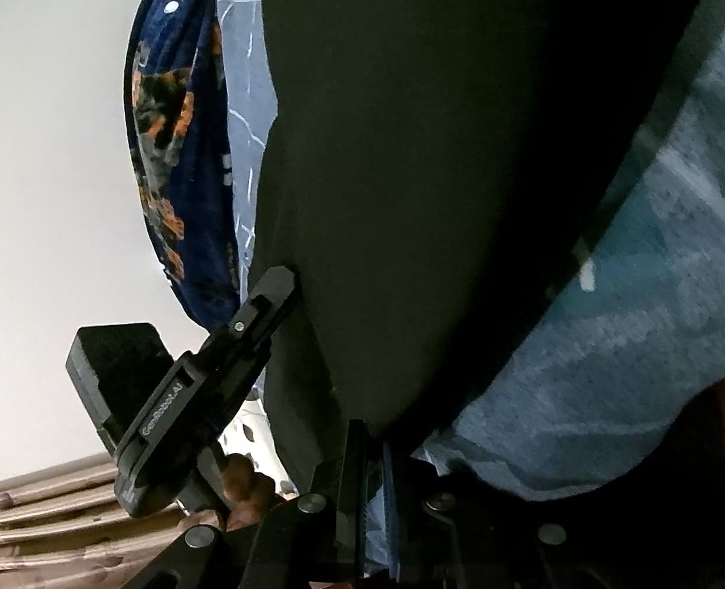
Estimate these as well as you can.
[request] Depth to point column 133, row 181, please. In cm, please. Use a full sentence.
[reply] The camera is separated from point column 133, row 181 by 58.4 cm.
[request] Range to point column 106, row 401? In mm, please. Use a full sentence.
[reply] Along the camera's viewing axis, point column 106, row 401 is 139 mm out.
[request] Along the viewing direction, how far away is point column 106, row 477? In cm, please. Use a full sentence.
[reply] Relative to the camera, point column 106, row 477 sits at a depth of 99.3 cm.
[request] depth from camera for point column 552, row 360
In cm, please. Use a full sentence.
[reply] Relative to the camera, point column 552, row 360 sits at a depth of 6.8 cm.
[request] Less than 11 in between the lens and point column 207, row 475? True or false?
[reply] True
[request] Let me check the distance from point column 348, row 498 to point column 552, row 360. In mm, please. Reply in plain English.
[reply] Straight-line distance, point column 348, row 498 to point column 552, row 360: 60 mm.
